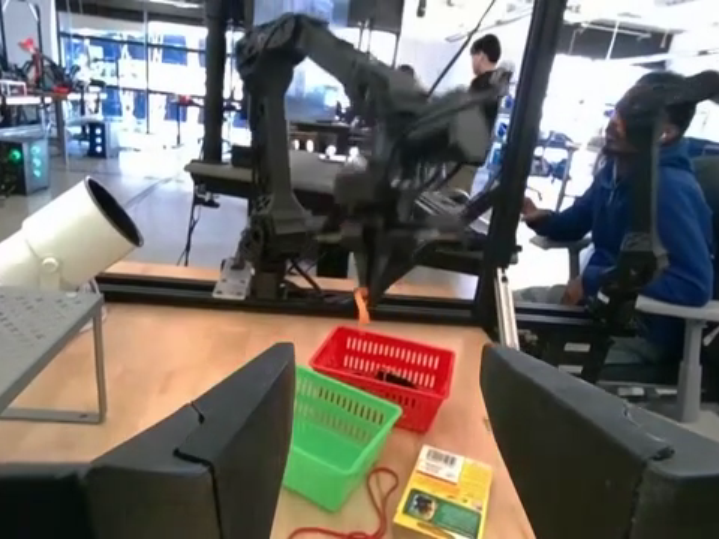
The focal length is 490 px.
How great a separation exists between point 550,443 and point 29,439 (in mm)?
511

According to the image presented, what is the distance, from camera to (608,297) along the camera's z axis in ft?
2.785

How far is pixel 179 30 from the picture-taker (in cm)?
407.6

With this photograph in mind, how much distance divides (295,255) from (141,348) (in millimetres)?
264

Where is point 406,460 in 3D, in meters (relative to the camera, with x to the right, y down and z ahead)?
(0.046, 0.189, 0.479)

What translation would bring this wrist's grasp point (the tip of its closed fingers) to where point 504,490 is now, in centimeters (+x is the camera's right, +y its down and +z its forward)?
(12.9, 18.8, 34.7)

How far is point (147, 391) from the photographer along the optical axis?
53.0 cm

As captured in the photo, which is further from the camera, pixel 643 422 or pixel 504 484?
pixel 504 484

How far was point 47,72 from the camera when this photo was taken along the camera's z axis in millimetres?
4077

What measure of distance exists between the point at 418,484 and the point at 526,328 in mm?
459

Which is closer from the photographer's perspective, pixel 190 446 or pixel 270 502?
pixel 190 446

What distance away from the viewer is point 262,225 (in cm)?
72.1

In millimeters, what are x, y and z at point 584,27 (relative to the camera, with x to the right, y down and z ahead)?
(1830, -1969, 3984)

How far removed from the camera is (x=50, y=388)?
50.8 centimetres

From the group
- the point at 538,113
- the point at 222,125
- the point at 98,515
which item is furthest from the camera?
the point at 222,125

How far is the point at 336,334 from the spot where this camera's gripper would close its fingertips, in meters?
0.508

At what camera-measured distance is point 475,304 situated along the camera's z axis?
81.7 centimetres

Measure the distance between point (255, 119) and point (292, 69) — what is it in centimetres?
8.9

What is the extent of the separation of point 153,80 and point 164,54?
236mm

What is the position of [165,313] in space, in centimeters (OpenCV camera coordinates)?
(-29.1, 6.6, 71.5)

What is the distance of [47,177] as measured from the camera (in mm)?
4066

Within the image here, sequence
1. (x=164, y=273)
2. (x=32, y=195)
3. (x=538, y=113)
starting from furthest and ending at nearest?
(x=32, y=195) → (x=164, y=273) → (x=538, y=113)

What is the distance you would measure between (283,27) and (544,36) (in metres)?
0.353

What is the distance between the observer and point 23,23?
12.939 ft

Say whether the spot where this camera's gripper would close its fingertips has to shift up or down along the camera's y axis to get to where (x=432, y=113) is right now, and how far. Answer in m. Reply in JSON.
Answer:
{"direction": "up", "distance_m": 0.180}

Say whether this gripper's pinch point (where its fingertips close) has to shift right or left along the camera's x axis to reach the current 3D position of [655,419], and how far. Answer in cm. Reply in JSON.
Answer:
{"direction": "right", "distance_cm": 3.5}

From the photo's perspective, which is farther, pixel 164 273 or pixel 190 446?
pixel 164 273
